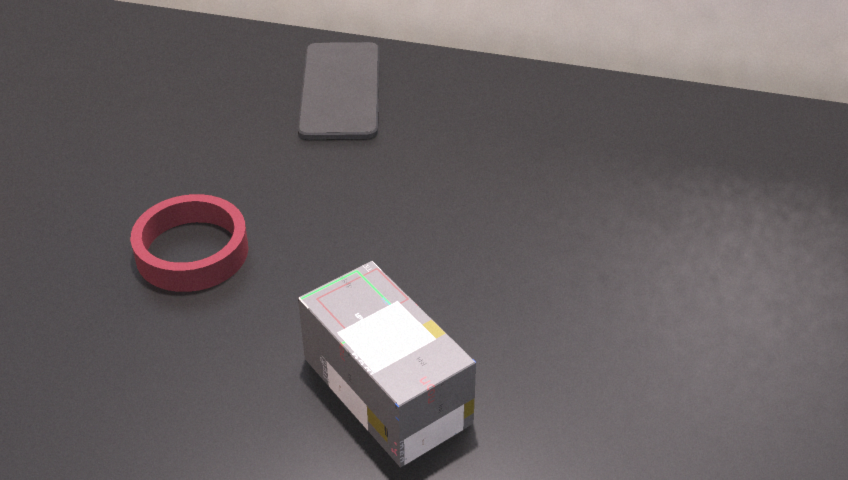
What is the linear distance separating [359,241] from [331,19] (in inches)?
16.47

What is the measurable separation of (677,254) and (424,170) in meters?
0.24

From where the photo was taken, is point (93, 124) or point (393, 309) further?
point (93, 124)

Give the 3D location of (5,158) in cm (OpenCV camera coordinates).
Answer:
(-38.7, -7.5, 105.0)

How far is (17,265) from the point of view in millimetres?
945

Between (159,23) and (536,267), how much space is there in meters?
0.54

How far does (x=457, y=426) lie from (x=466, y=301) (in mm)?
133

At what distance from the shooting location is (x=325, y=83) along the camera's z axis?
3.685ft

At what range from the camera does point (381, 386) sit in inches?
29.92

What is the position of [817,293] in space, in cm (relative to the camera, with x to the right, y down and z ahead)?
(31.8, 4.3, 91.8)

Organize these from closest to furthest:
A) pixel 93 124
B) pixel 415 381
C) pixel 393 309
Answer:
pixel 415 381 < pixel 393 309 < pixel 93 124

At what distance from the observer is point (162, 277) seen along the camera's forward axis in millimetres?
915

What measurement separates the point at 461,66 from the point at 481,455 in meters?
0.49

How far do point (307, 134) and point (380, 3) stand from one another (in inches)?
10.46

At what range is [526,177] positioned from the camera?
102.8cm

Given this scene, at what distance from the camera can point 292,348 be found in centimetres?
87.6

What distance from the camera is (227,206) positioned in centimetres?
96.3

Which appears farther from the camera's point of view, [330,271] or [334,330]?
[330,271]

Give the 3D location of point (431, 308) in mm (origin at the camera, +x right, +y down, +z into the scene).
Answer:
(6, 55, 907)

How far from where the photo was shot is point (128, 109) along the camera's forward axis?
1.11m

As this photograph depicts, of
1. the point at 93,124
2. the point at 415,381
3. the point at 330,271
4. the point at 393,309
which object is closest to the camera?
the point at 415,381

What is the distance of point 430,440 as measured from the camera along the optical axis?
0.80 meters

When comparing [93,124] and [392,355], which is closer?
[392,355]
